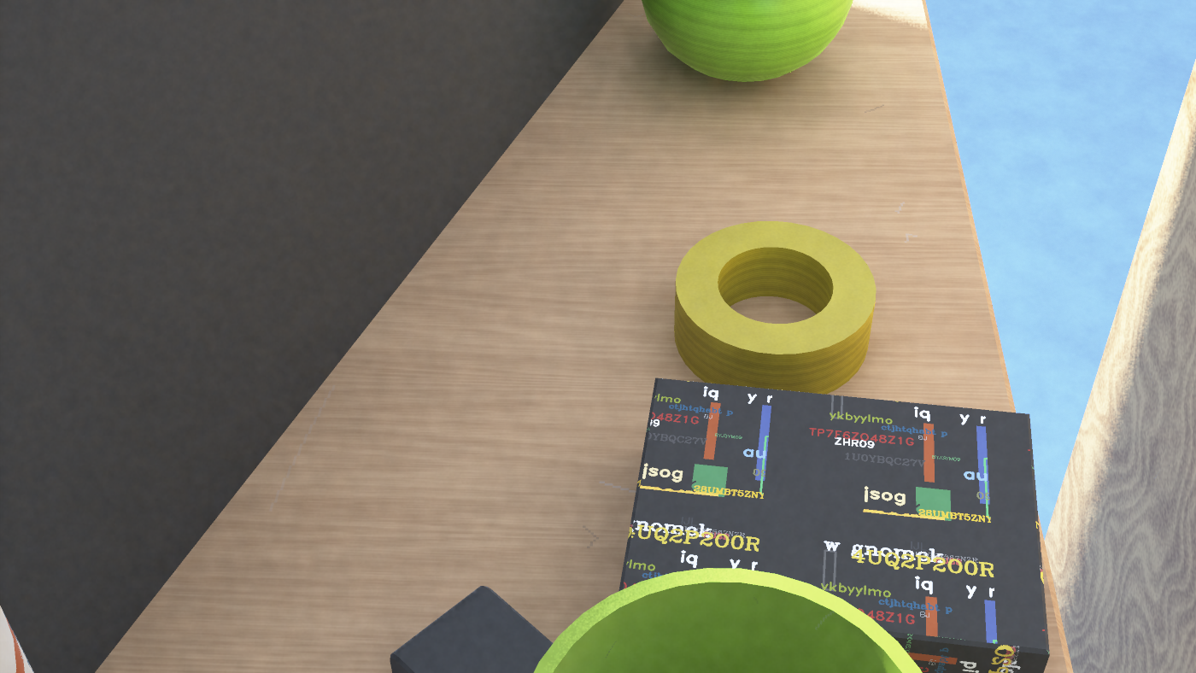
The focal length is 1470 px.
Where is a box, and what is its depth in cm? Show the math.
Pixel: (854, 512)
Edges: (633, 510), (1041, 549)
Span in the image = sqrt((1041 - 633)^2 + (549 - 510)^2) = 410 px
Physical span: about 9.2 cm
Distance = focal length * physical span / span in the image = 1470 * 9.2 / 410 = 33.0 cm
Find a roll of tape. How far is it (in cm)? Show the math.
Pixel: (776, 272)
Edges: (675, 295), (872, 314)
Span in the image = sqrt((872 - 675)^2 + (314 - 295)^2) = 198 px
Physical span: about 5.4 cm
Distance = focal length * physical span / span in the image = 1470 * 5.4 / 198 = 40.1 cm
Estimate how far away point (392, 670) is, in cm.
32.9
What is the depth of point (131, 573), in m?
0.345
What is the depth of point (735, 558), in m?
0.327
